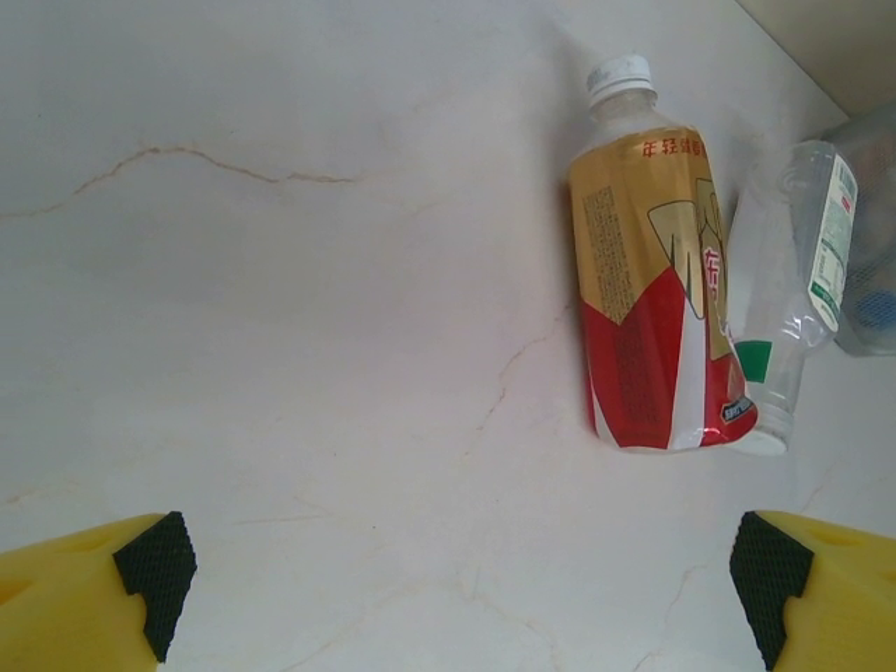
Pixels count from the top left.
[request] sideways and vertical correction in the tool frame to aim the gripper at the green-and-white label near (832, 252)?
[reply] Right 22.4 cm; down 2.4 cm.
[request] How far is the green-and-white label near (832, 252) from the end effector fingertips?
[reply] 33.3 cm.
